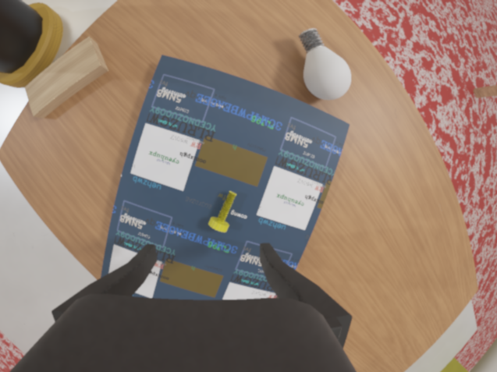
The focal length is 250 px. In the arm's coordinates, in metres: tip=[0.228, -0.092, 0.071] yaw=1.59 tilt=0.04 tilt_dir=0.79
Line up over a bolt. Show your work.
Bolt: pixel (220, 221)
Going straight down, the gripper lands at: (208, 232)
Offset right in the image ≈ 0.009 m
Offset up in the image ≈ 0.011 m
Image right, in the arm's axes = (cos(yaw), sin(yaw)) = (cos(1.59), sin(1.59)) = (-0.019, 1.000)
Image up, in the arm's axes = (-sin(yaw), cos(yaw)) = (-1.000, -0.019)
Move = offset right × image right + offset up × image up = 0.009 × (-0.019, 1.000) + 0.011 × (-1.000, -0.019) = (-0.011, 0.009) m
Goal = tip + move = (0.228, -0.092) + (-0.011, 0.009) = (0.217, -0.083) m
Distance to move = √((-0.011)² + 0.009²) = 0.014 m
Lined up before the move (within 0.02 m)? 0.014 < 0.02, so yes
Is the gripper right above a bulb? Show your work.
Bulb: pixel (324, 68)
Going straight down, the gripper lands at: (208, 232)
Offset right in the image ≈ 0.084 m
Offset up in the image ≈ 0.120 m
Image right, in the arm's axes = (cos(yaw), sin(yaw)) = (cos(1.59), sin(1.59)) = (-0.019, 1.000)
Image up, in the arm's axes = (-sin(yaw), cos(yaw)) = (-1.000, -0.019)
Move = offset right × image right + offset up × image up = 0.084 × (-0.019, 1.000) + 0.120 × (-1.000, -0.019) = (-0.122, 0.082) m
Goal = tip + move = (0.228, -0.092) + (-0.122, 0.082) = (0.106, -0.010) m
Distance to move = √((-0.122)² + 0.082²) = 0.147 m
Lined up (within 0.02 m)? 0.147 ≥ 0.02, so no
